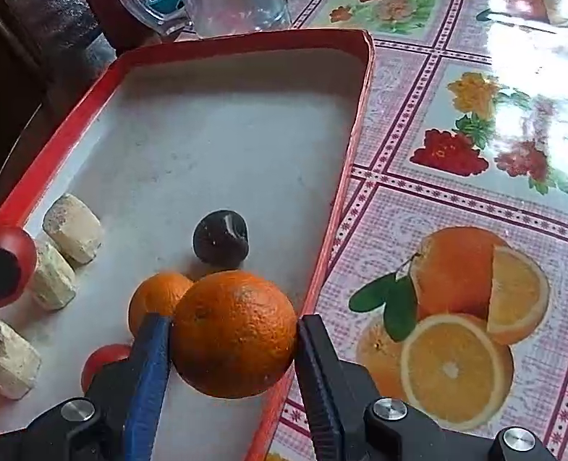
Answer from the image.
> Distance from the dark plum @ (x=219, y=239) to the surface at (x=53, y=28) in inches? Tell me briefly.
It comes to 25.1 inches.
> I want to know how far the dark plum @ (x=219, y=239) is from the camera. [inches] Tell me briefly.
7.9 inches from the camera.
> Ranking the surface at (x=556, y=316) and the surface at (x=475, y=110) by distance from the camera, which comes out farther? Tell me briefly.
That would be the surface at (x=475, y=110).
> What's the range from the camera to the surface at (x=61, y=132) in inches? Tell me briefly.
Close to 11.2 inches.
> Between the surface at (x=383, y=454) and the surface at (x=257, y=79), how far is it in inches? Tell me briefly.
That's roughly 10.5 inches.
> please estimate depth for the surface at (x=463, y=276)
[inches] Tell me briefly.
Roughly 7.2 inches from the viewpoint.
